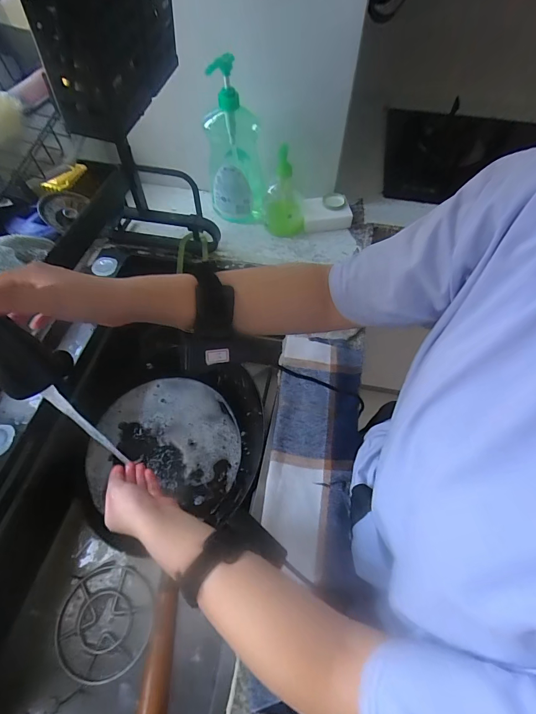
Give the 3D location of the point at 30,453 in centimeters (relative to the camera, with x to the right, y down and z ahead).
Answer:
(-35.9, 14.6, 53.6)

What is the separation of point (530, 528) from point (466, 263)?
174mm

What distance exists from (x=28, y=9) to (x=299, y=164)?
0.627 metres

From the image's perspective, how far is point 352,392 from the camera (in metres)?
0.522

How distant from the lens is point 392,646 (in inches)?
8.51

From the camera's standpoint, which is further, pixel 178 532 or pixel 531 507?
pixel 178 532

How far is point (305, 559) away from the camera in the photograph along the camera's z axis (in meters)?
0.429

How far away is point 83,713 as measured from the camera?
503 mm

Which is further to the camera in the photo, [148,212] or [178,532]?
[148,212]

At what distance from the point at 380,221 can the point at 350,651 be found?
29.94 inches

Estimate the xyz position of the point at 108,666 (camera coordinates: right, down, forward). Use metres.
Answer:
(-0.241, 0.467, 0.535)

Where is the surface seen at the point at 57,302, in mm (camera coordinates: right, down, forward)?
(-170, -44, 286)

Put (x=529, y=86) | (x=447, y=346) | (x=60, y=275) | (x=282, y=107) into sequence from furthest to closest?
1. (x=529, y=86)
2. (x=282, y=107)
3. (x=60, y=275)
4. (x=447, y=346)

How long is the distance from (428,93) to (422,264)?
1391 mm

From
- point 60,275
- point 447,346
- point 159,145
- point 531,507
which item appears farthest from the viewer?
point 159,145

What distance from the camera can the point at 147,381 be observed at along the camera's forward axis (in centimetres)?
73.3

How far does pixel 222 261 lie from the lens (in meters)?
0.710

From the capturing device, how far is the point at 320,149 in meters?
0.761

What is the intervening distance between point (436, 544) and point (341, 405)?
0.995 feet

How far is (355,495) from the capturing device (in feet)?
1.379

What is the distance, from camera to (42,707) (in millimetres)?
507

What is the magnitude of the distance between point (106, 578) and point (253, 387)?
405 millimetres

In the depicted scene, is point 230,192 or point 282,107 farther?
point 230,192
